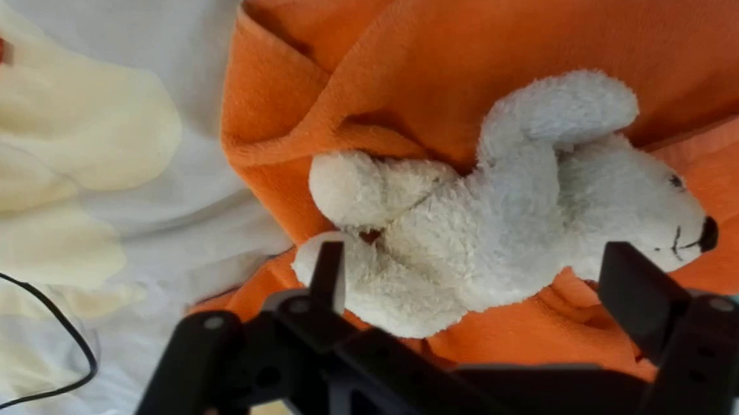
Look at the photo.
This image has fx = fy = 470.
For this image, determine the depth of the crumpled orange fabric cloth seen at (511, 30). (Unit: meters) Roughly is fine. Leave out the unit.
0.24
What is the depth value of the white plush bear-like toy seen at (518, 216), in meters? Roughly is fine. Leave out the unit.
0.21
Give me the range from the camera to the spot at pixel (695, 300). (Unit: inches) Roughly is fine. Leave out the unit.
5
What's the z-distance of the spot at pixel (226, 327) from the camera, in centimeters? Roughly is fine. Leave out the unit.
11
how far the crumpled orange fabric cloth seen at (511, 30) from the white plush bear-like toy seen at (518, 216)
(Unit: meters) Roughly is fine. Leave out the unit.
0.10
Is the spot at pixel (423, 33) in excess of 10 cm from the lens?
Yes.
